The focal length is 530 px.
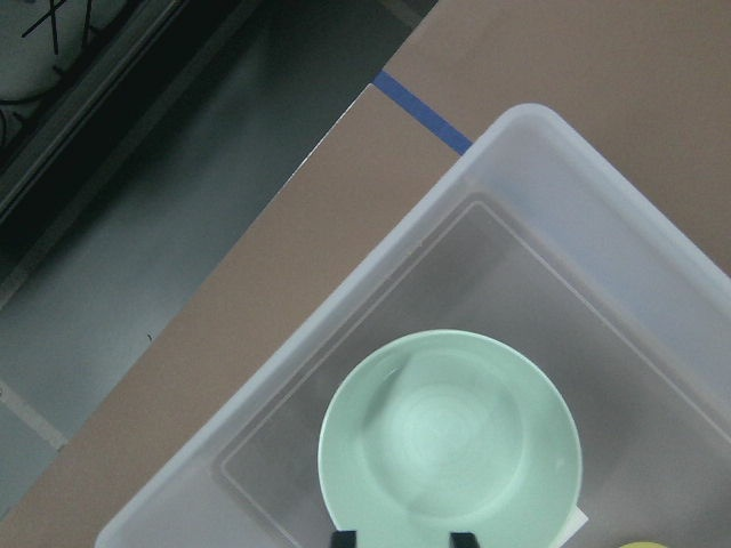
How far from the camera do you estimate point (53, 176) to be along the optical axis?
3.449ft

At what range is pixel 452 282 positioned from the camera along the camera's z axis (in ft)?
0.98

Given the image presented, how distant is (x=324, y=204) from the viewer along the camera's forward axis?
0.999 ft

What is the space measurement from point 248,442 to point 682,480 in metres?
0.24

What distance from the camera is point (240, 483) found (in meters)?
0.30

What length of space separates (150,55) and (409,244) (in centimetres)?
97.6

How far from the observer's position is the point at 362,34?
1.06m

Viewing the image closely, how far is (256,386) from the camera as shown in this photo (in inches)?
7.79

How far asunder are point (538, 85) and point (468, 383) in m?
0.17

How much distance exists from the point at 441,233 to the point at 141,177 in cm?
91.7

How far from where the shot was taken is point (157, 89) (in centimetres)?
106.2

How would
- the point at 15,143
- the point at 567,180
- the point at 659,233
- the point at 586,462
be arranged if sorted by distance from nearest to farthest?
the point at 659,233 → the point at 567,180 → the point at 586,462 → the point at 15,143

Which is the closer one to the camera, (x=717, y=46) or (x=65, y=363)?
(x=717, y=46)

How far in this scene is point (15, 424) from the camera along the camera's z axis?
40.75 inches

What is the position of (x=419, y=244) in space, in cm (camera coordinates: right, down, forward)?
(3.0, -1.8, 30.0)

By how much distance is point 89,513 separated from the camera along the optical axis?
0.977 feet

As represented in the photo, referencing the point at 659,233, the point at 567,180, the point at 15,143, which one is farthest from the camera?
the point at 15,143

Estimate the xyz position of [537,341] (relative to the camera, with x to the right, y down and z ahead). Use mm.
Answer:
(96, 36, 297)

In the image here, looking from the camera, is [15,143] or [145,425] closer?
[145,425]

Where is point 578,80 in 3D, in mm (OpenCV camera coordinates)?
(122, -113, 305)

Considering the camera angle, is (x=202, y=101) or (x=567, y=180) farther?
(x=202, y=101)

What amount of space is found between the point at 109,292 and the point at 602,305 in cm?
98.3

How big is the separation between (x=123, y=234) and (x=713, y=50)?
1.01 metres
